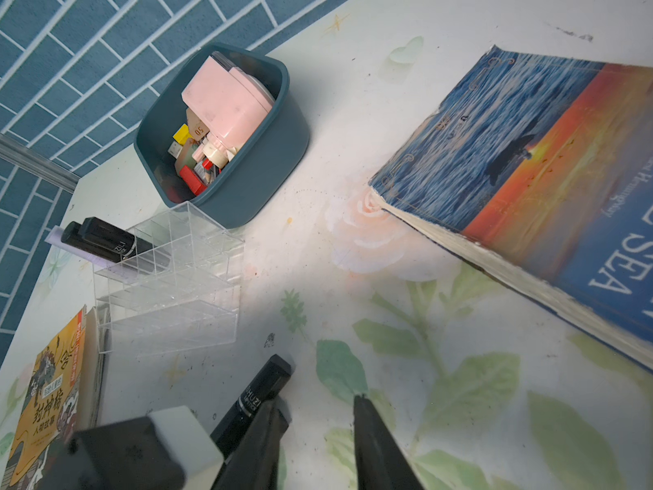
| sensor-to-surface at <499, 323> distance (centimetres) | 17 |
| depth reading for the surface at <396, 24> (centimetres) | 32 |
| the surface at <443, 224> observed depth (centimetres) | 18 |
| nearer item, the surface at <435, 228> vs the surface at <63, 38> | surface at <435, 228> |
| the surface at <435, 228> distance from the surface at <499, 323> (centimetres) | 6 |
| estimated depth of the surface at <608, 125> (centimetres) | 17 |
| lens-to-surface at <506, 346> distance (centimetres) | 16 |
